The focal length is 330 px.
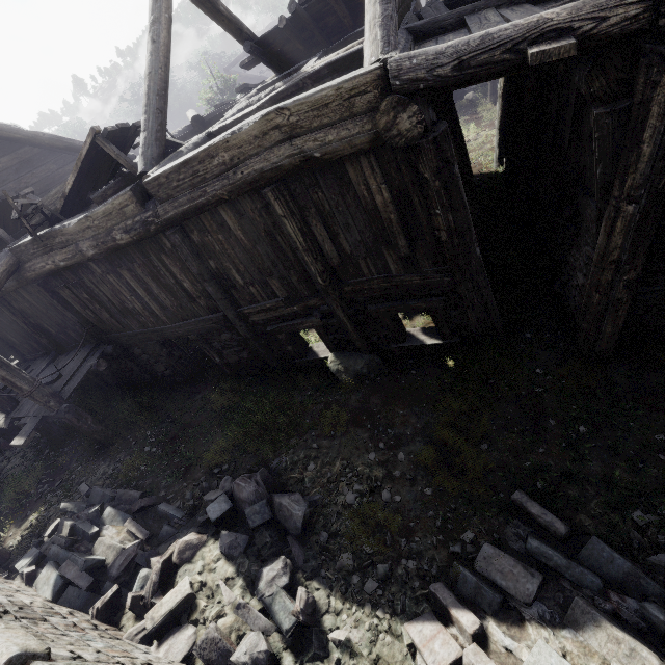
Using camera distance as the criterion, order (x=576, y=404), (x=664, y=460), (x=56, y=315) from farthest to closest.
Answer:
(x=56, y=315) > (x=576, y=404) > (x=664, y=460)

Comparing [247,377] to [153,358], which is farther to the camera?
[153,358]

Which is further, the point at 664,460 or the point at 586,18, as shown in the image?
the point at 664,460

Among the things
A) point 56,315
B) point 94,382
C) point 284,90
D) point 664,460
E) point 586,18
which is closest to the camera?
point 586,18

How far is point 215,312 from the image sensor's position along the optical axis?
7656mm

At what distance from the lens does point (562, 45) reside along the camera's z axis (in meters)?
3.21

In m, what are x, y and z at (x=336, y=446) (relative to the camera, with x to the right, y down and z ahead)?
(0.07, 2.16, 6.32)

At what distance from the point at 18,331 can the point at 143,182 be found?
8.67 meters

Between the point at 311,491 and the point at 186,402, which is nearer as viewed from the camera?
the point at 311,491

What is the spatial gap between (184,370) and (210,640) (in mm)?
6770

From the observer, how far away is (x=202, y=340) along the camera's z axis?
852cm

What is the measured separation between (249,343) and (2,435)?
381 inches

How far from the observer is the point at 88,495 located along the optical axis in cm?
773

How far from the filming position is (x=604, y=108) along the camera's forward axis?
12.2 ft

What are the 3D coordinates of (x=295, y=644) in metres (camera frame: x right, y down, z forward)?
(-0.47, 4.01, 4.27)

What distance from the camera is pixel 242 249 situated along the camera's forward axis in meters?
6.21

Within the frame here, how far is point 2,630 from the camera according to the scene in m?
3.00

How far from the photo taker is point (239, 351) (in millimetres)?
8492

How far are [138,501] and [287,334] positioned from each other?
449 cm

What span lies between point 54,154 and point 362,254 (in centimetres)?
1487

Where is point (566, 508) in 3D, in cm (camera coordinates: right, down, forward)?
(317, 238, 449)

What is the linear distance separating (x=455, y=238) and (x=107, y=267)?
24.1 ft

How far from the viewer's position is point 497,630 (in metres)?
3.62
